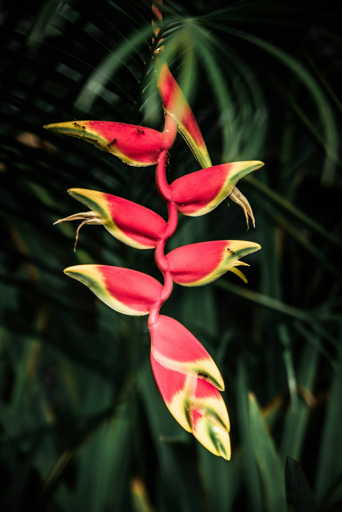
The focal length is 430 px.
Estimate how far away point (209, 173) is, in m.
0.386
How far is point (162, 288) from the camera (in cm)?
40.6
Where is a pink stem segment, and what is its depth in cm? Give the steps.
Position in the image: (170, 224)
Edge pixels: (154, 322), (168, 116)
Span in pixels = sqrt((168 - 154)**2 + (322 - 116)**2) = 206 px
True span ~ 19.0 cm
Distance = focal length * true span / span in pixels = 430 * 19.0 / 206 = 39.7 cm
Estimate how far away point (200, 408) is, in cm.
38.4
